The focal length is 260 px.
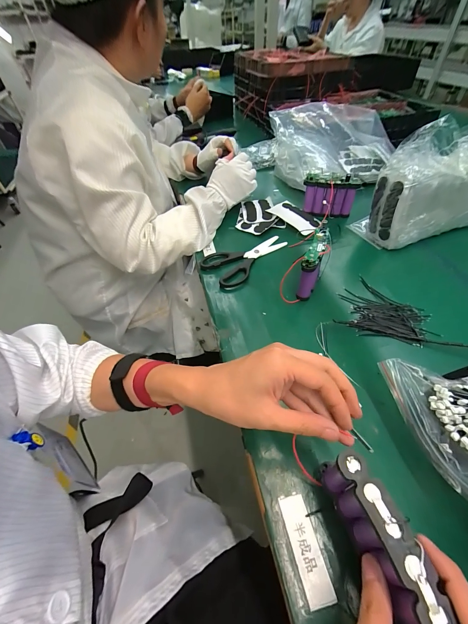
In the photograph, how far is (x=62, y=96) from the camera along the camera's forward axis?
433 mm

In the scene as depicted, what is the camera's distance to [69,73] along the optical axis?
0.443 metres

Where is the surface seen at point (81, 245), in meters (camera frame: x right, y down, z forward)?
(-0.337, -0.148, 0.575)

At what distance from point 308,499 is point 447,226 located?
1.955 ft

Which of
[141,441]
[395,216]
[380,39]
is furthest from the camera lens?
[380,39]

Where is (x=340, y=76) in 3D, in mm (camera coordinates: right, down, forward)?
(409, -906, 1000)

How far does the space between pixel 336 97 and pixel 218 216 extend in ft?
2.842

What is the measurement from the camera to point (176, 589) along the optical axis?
322 mm

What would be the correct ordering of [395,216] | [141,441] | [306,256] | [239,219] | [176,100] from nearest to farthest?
[306,256] → [395,216] → [239,219] → [141,441] → [176,100]

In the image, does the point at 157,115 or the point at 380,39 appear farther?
the point at 380,39

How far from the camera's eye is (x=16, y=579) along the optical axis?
203 mm

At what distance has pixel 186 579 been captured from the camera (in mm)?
335

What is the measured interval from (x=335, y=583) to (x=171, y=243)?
1.741 feet

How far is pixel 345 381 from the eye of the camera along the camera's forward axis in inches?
9.52

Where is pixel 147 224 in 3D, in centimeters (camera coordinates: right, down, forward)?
(-17.0, -17.2, 51.3)

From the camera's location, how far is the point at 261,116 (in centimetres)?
115.7

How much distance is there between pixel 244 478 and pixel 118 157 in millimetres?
1041

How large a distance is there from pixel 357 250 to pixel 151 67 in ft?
1.970

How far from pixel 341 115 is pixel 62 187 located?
779 mm

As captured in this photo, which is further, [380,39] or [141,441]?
[380,39]

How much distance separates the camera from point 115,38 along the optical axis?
19.24 inches

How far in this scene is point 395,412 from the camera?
33.6 centimetres

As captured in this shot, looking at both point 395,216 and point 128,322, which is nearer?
point 395,216
